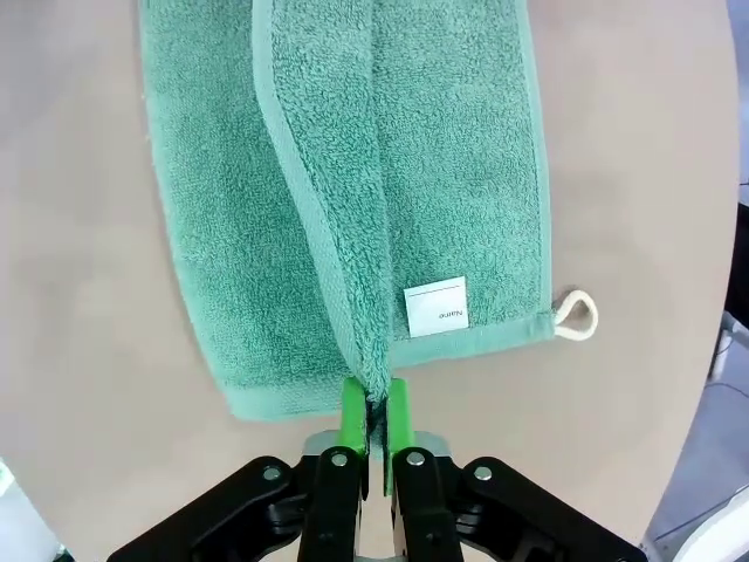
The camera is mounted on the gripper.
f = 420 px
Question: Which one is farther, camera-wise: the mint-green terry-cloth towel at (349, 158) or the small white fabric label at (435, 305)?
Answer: the small white fabric label

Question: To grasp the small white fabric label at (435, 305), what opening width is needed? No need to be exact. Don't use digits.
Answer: three centimetres

